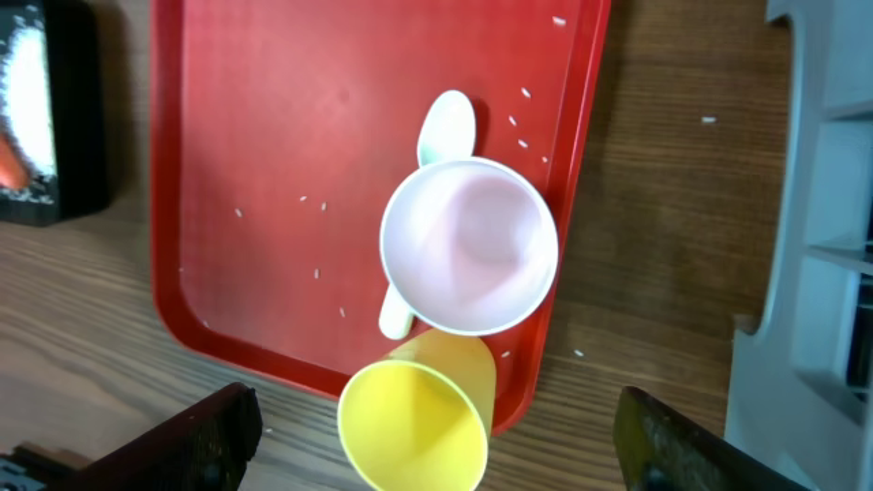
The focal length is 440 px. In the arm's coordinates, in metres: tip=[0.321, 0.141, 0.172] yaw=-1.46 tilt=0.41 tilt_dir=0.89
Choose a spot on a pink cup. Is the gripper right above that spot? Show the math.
Pink cup: pixel (468, 237)
Where the gripper would land: (514, 274)
Gap right in the image ≈ -0.032 m
Gap up in the image ≈ 0.015 m
Image right, in the arm's axes = (cos(yaw), sin(yaw)) = (cos(-1.46), sin(-1.46)) = (0.111, -0.994)
Image up, in the arm's axes = (-sin(yaw), cos(yaw)) = (0.994, 0.111)
Move = gap right · image right + gap up · image up = -0.032 · (0.111, -0.994) + 0.015 · (0.994, 0.111) = (0.011, 0.033) m
Goal = tip + move = (0.321, 0.141) + (0.011, 0.033) = (0.332, 0.174) m
Distance to move = √(0.011² + 0.033²) = 0.035 m
Lined up (within 0.02 m)? 0.035 ≥ 0.02, so no
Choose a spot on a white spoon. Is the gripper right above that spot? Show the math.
White spoon: pixel (446, 138)
Where the gripper would land: (514, 274)
Gap right in the image ≈ -0.044 m
Gap up in the image ≈ 0.072 m
Image right, in the arm's axes = (cos(yaw), sin(yaw)) = (cos(-1.46), sin(-1.46)) = (0.111, -0.994)
Image up, in the arm's axes = (-sin(yaw), cos(yaw)) = (0.994, 0.111)
Move = gap right · image right + gap up · image up = -0.044 · (0.111, -0.994) + 0.072 · (0.994, 0.111) = (0.067, 0.052) m
Goal = tip + move = (0.321, 0.141) + (0.067, 0.052) = (0.388, 0.193) m
Distance to move = √(0.067² + 0.052²) = 0.085 m
Lined up (within 0.02 m)? 0.085 ≥ 0.02, so no
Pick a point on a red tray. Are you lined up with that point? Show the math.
Red tray: pixel (298, 82)
Where the gripper would land: (514, 274)
Gap right in the image ≈ -0.150 m
Gap up in the image ≈ 0.112 m
Image right, in the arm's axes = (cos(yaw), sin(yaw)) = (cos(-1.46), sin(-1.46)) = (0.111, -0.994)
Image up, in the arm's axes = (-sin(yaw), cos(yaw)) = (0.994, 0.111)
Move = gap right · image right + gap up · image up = -0.150 · (0.111, -0.994) + 0.112 · (0.994, 0.111) = (0.095, 0.162) m
Goal = tip + move = (0.321, 0.141) + (0.095, 0.162) = (0.416, 0.303) m
Distance to move = √(0.095² + 0.162²) = 0.188 m
Lined up (within 0.02 m)? 0.188 ≥ 0.02, so no
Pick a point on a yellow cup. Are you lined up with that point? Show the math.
Yellow cup: pixel (416, 401)
Where the gripper would land: (514, 274)
Gap right in the image ≈ -0.060 m
Gap up in the image ≈ -0.090 m
Image right, in the arm's axes = (cos(yaw), sin(yaw)) = (cos(-1.46), sin(-1.46)) = (0.111, -0.994)
Image up, in the arm's axes = (-sin(yaw), cos(yaw)) = (0.994, 0.111)
Move = gap right · image right + gap up · image up = -0.060 · (0.111, -0.994) + (-0.090) · (0.994, 0.111) = (-0.096, 0.050) m
Goal = tip + move = (0.321, 0.141) + (-0.096, 0.050) = (0.225, 0.191) m
Distance to move = √((-0.096)² + 0.050²) = 0.108 m
Lined up (within 0.02 m)? 0.108 ≥ 0.02, so no
